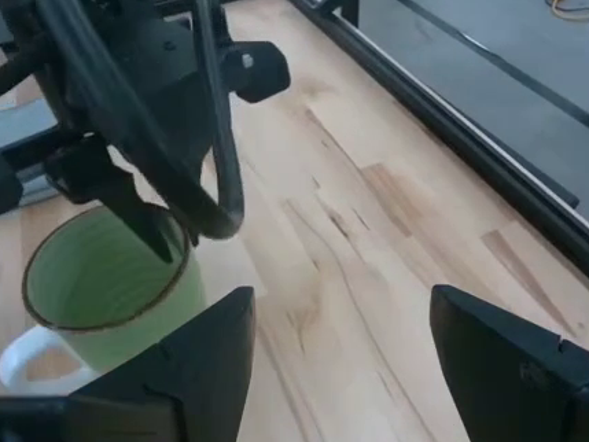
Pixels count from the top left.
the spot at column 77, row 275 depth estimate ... 260 mm.
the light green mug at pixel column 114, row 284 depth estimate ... 276 mm.
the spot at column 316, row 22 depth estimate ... 631 mm.
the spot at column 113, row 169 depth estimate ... 216 mm.
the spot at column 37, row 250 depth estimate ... 240 mm.
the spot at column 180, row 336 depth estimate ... 77 mm.
